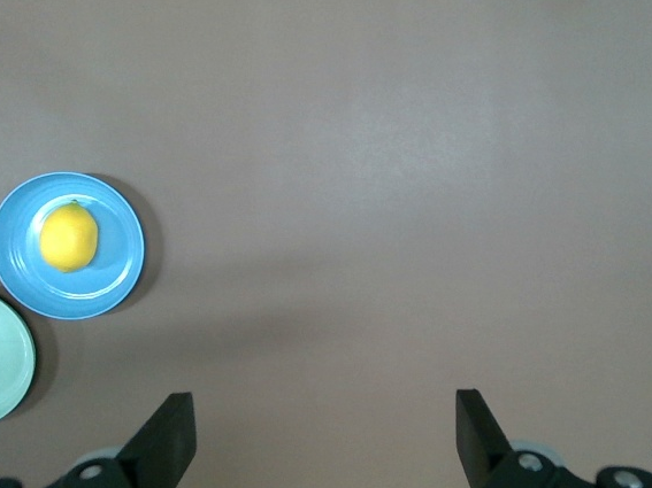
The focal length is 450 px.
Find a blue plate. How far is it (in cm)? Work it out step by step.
Location: (83, 293)
Edge pixels: (66, 172), (66, 318)
Span in pixels = 318 − 172 = 146 px
True span ≈ 19.7 cm
Depth = focal length × true span ÷ span in pixels = 450 × 19.7 ÷ 146 = 60.7 cm
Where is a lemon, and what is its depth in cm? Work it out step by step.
Location: (68, 239)
Edge pixels: (46, 261), (91, 216)
Span in pixels = √((91 − 46)² + (261 − 216)²) = 64 px
True span ≈ 7.6 cm
Depth = focal length × true span ÷ span in pixels = 450 × 7.6 ÷ 64 = 53.4 cm
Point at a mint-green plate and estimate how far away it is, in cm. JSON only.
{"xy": [9, 342], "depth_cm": 60.6}
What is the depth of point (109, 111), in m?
0.60
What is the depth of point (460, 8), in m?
0.60
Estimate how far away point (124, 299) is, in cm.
62.0
